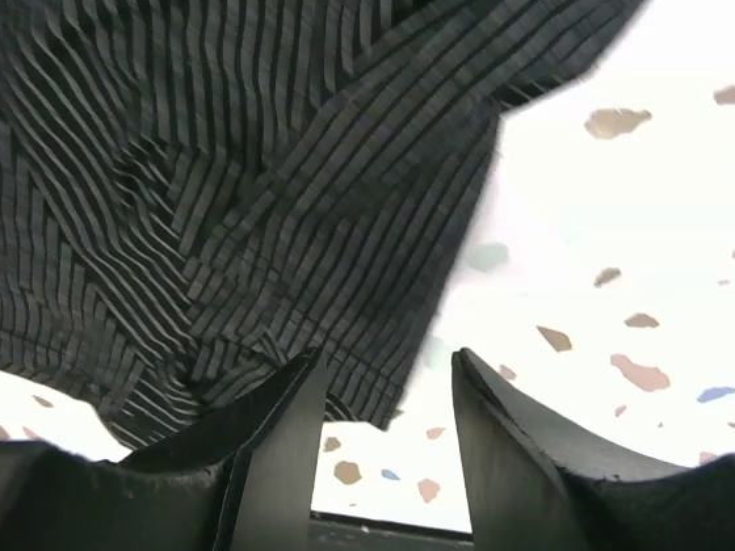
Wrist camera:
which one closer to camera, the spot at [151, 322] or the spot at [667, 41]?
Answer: the spot at [667, 41]
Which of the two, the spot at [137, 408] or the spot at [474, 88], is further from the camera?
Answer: the spot at [137, 408]
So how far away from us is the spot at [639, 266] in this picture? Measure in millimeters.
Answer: 173 mm
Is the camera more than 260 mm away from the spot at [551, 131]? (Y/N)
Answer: N
